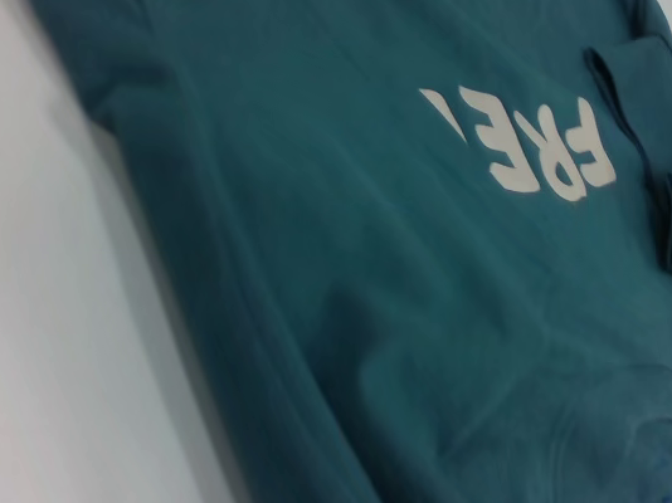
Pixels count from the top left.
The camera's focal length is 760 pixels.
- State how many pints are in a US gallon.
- 8 pints
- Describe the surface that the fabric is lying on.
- It lies on a plain, smooth, whitish surface.
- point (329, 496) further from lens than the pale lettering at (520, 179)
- no
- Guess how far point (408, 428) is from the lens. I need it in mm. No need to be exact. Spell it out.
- two hundred twenty-five millimetres
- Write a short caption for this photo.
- A rumpled teal garment with pale printed letters rests on a white surface.
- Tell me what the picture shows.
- The picture shows a close view of a dark teal piece of clothing with pale capital letters, spread over a white surface with some soft folds in the fabric.
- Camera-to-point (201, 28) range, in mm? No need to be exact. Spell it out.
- two hundred forty-five millimetres
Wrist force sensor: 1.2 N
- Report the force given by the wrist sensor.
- The wrist sensor reads a force of 1.2 N.
